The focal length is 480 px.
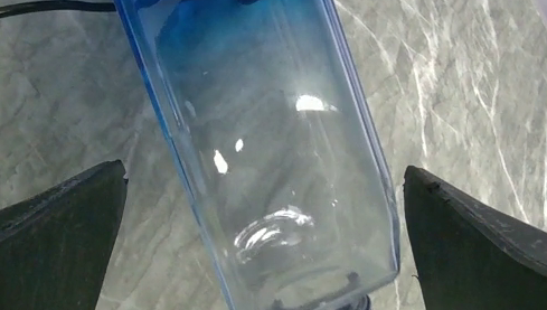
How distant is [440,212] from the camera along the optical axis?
0.381ft

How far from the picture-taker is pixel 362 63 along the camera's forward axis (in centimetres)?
26.1

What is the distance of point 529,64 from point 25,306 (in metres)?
0.362

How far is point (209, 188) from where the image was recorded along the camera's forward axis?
0.455 feet

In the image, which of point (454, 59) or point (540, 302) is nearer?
point (540, 302)

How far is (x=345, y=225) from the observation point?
5.80 inches

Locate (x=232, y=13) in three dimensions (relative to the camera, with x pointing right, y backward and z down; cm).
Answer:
(-1.2, -13.6, -4.0)

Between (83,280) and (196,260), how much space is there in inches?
3.41

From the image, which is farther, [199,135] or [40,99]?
[40,99]

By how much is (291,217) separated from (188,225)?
0.075m

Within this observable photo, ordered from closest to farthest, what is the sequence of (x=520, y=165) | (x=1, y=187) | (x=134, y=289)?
1. (x=1, y=187)
2. (x=134, y=289)
3. (x=520, y=165)

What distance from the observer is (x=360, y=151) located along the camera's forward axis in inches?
5.77

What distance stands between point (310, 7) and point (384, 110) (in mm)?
139

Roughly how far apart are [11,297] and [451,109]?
269 millimetres

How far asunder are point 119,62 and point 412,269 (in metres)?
0.194

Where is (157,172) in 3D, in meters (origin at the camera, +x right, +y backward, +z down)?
(-0.047, -0.199, 0.007)

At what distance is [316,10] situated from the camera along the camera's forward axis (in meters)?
0.140

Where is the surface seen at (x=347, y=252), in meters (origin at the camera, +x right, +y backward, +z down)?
(0.022, -0.148, 0.029)

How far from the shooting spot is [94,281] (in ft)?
0.429

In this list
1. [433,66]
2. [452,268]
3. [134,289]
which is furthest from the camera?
[433,66]

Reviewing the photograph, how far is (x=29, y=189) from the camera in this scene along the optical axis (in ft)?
0.572

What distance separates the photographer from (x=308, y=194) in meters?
0.145

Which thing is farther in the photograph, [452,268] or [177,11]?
[177,11]
